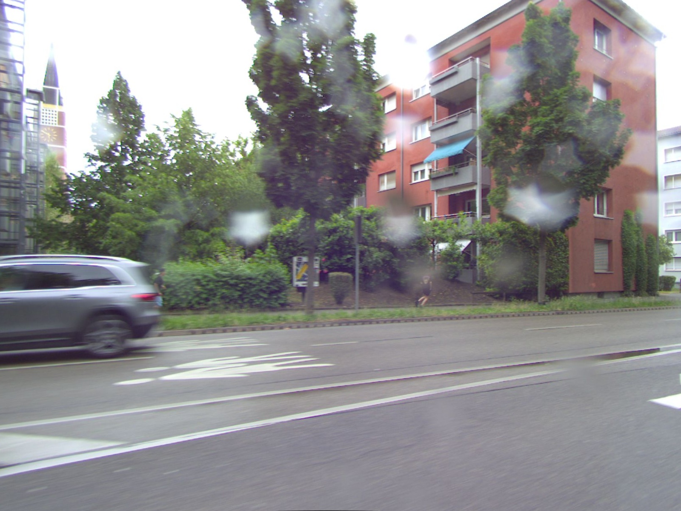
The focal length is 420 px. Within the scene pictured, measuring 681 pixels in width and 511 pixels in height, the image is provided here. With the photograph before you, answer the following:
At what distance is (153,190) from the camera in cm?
2245

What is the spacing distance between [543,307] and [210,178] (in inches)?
689

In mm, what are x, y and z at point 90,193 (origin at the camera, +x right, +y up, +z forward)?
(-18042, 4286, 29790)

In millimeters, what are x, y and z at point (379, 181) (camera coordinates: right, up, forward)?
(2912, 5441, 32080)

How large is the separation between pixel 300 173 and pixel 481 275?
11670 millimetres

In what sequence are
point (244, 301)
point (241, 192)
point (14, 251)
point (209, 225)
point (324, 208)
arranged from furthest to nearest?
1. point (241, 192)
2. point (209, 225)
3. point (14, 251)
4. point (244, 301)
5. point (324, 208)

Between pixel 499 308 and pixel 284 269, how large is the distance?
7795 millimetres

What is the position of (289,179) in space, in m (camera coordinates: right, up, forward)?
(-1.40, 1.99, 11.46)

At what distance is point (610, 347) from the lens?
25.4 ft

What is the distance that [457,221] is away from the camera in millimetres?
23625

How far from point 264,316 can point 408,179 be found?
65.8 feet

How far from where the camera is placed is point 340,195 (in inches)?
476

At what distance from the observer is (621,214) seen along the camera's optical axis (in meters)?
23.6

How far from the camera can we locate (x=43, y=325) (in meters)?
6.42

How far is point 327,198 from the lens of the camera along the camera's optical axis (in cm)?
1231

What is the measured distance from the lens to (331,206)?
12.1 metres

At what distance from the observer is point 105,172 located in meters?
29.9

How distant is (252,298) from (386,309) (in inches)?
177

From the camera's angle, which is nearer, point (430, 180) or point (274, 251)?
point (274, 251)

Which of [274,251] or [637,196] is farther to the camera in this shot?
[637,196]

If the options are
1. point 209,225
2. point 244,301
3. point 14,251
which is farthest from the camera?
point 209,225

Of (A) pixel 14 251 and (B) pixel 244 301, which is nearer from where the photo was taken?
(B) pixel 244 301

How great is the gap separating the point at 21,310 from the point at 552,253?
791 inches
